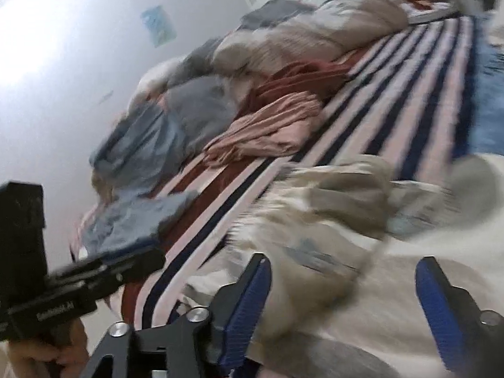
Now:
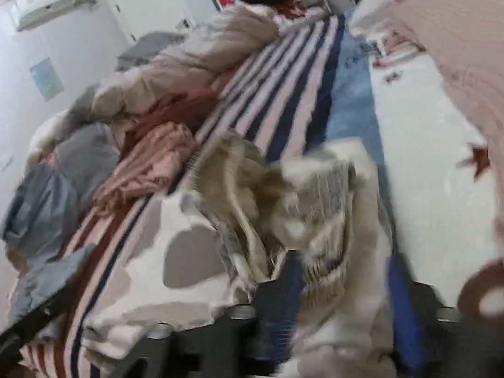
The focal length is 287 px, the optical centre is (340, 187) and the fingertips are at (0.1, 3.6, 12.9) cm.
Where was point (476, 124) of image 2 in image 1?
out of view
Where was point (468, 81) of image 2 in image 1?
out of view
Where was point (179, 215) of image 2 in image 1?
[307, 192]
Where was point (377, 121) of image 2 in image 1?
out of view
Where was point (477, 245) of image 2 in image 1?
out of view
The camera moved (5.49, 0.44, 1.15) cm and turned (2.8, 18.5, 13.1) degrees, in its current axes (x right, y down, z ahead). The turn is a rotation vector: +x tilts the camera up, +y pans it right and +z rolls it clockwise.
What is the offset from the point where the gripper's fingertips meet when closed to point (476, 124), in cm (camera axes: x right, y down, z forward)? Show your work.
Same point in image 1: out of view, so can't triangulate
Depth ≈ 24.4 cm
Right of the camera ≈ 12.9 cm
Down from the camera ≈ -5.9 cm
From the fingertips = (right, down, depth) − fingertips = (12.9, -5.9, 24.4) − (0.1, 3.6, 12.9) = (12.8, -9.5, 11.5) cm
Between the fingers? no
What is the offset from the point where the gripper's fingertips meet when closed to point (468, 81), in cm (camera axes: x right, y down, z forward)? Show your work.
Same point in image 1: out of view, so can't triangulate
Depth ≈ 26.7 cm
Right of the camera ≈ 13.6 cm
Down from the camera ≈ -11.2 cm
From the fingertips = (right, down, depth) − fingertips = (13.6, -11.2, 26.7) − (0.1, 3.6, 12.9) = (13.5, -14.8, 13.8) cm
Between the fingers? no
